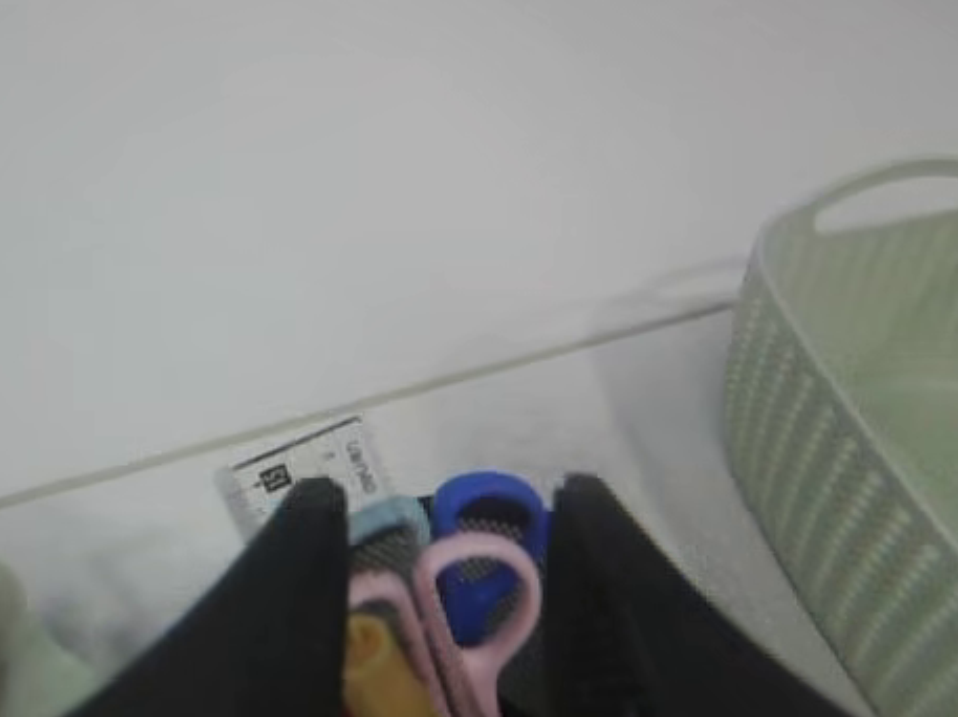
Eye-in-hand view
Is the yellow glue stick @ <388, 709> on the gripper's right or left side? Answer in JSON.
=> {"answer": "left"}
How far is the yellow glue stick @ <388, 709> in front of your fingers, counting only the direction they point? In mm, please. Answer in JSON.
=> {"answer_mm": 48}
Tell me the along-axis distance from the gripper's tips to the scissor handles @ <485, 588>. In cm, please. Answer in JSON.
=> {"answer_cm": 8.7}
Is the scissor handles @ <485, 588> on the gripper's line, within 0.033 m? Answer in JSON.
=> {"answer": false}
